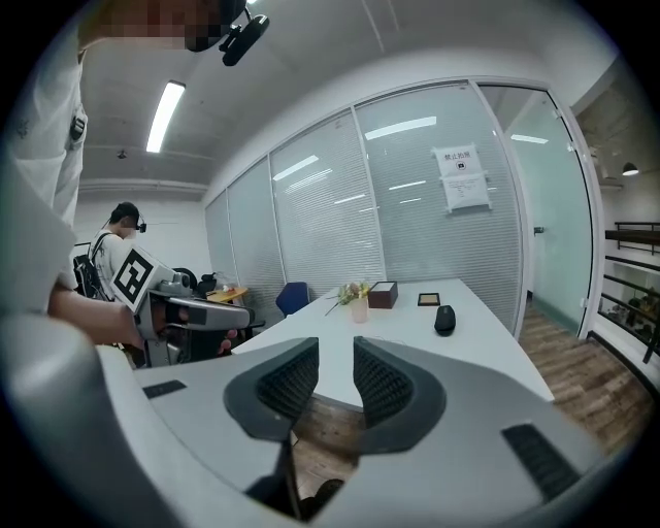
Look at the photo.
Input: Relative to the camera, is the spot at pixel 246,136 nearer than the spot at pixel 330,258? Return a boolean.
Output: False
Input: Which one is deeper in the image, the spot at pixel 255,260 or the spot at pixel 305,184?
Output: The spot at pixel 255,260
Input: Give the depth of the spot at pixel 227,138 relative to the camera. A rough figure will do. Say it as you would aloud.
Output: Seven feet
